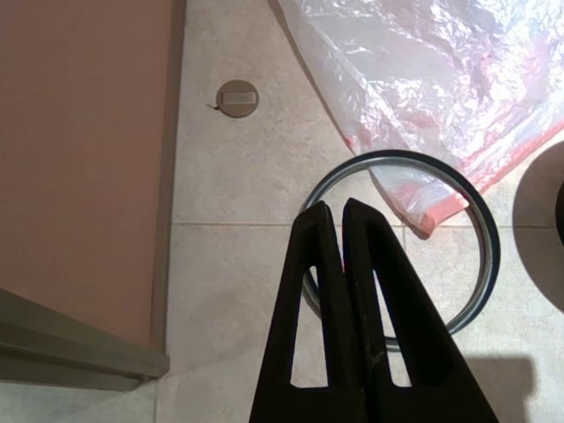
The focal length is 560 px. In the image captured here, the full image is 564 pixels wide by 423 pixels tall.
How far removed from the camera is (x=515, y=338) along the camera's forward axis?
68.8cm

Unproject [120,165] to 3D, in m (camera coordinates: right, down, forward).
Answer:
(-0.143, -0.039, 0.493)

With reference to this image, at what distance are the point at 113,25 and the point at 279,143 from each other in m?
0.334

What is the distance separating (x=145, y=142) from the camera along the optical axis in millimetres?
596

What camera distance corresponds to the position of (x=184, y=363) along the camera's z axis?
676mm

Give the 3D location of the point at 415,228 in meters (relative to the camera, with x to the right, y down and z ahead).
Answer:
(0.175, 0.023, 0.734)

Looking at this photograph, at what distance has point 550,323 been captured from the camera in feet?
2.275

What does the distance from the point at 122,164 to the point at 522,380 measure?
0.536m

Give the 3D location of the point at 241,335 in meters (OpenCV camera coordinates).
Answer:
(-0.052, 0.156, 0.687)

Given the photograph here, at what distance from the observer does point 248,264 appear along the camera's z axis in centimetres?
71.6

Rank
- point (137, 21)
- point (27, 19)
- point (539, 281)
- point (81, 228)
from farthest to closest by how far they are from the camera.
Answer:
point (539, 281)
point (137, 21)
point (81, 228)
point (27, 19)

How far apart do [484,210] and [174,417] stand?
1.552ft

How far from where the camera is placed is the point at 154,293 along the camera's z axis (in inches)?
25.04

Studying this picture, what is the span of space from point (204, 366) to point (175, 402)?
0.054 m

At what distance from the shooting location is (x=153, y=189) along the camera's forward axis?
63.8cm

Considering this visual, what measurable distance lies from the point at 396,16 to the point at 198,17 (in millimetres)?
286

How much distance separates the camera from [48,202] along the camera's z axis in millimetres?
333

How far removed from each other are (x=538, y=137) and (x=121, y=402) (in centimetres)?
65.4

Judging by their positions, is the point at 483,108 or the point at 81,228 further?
the point at 483,108

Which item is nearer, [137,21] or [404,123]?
[137,21]

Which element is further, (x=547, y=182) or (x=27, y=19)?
(x=547, y=182)

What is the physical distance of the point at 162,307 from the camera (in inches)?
26.65

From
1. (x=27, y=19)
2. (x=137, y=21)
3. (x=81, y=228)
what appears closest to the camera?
(x=27, y=19)
